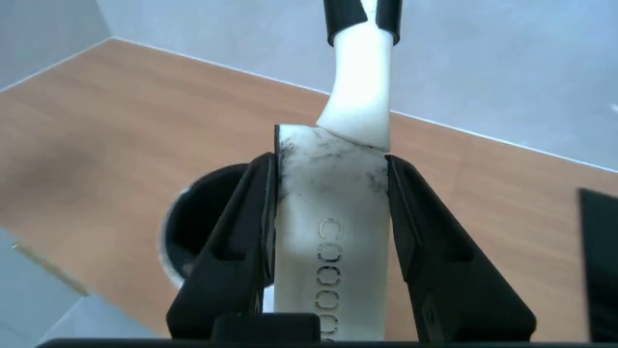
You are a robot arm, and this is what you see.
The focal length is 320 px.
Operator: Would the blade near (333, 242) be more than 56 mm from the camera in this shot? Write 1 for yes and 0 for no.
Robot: 1
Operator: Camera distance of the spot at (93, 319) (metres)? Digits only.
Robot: 1.210
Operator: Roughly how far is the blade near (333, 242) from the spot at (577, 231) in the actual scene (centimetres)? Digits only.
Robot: 61.3
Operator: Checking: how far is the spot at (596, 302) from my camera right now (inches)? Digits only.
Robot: 18.0
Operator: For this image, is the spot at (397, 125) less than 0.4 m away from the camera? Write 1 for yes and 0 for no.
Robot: 0
